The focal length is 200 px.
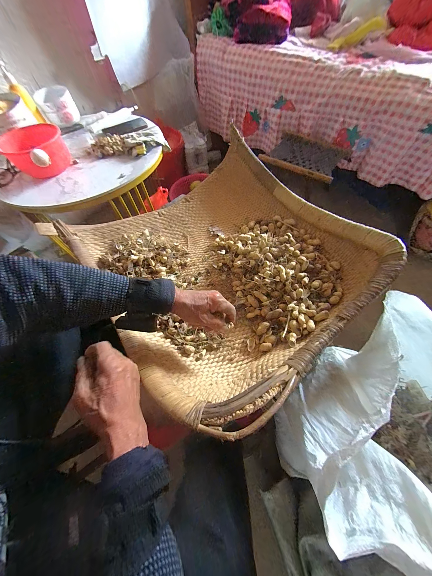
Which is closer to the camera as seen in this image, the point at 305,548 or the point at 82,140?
the point at 305,548

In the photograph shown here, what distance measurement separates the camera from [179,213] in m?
0.658

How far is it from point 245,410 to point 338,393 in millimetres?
187

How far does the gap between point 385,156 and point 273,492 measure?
4.158ft

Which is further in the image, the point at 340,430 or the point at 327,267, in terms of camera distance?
the point at 327,267

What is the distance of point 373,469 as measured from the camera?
0.820 ft

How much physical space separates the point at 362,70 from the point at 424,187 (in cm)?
54.0

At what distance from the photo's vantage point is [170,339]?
0.455 meters

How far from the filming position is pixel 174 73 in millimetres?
983

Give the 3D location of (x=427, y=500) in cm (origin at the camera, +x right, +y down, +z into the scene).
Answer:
(21.8, 21.9, 20.1)

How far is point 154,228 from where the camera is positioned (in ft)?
2.079

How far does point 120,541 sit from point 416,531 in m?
0.291

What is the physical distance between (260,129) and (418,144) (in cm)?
70.8

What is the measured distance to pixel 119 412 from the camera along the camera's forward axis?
9.92 inches

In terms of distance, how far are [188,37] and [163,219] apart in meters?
1.303

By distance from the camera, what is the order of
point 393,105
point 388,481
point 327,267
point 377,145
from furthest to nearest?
1. point 377,145
2. point 393,105
3. point 327,267
4. point 388,481

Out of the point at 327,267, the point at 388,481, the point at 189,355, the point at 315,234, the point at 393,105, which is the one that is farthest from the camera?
the point at 393,105

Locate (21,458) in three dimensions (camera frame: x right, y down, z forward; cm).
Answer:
(-28.5, 25.0, 28.7)

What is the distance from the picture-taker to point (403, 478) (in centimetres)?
22.8

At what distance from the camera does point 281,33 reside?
92.3cm

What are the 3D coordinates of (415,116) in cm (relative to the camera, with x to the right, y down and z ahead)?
(73.1, -62.8, 71.9)

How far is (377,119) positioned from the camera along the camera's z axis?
78.4cm

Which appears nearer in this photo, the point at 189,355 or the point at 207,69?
the point at 189,355
